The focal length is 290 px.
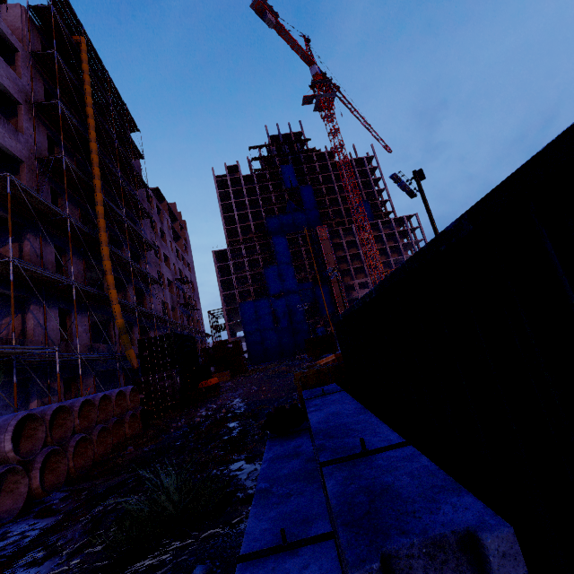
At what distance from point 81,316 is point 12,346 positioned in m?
10.6

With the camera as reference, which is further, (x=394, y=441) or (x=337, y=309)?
(x=337, y=309)

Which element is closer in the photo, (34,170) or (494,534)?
(494,534)

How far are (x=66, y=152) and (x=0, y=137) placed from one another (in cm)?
664

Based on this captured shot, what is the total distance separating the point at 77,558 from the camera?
4.52m

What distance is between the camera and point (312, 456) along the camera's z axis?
2.98 meters

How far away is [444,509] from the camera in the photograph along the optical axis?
115 centimetres

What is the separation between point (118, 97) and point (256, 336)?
52.9 metres

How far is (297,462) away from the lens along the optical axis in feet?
9.64

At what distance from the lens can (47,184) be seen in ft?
59.3

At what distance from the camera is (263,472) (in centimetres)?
289

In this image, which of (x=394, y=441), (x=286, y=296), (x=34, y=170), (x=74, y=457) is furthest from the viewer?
(x=286, y=296)

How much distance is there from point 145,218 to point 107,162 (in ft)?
33.3

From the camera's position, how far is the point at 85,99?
2111cm

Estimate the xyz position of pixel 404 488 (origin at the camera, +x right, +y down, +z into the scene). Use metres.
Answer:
(0.56, 0.96, 1.36)

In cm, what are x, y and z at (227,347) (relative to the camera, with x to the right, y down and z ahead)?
(-910, 924, 4381)

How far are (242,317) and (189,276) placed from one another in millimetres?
19446

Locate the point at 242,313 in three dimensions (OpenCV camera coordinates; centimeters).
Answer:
(-1118, 666, 7225)

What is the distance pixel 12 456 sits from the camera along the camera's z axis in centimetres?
673

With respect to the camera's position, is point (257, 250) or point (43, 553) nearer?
point (43, 553)

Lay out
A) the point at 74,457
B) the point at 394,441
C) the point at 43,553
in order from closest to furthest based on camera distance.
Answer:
the point at 394,441 → the point at 43,553 → the point at 74,457

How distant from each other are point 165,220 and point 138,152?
14.0m

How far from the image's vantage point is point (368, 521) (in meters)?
1.19
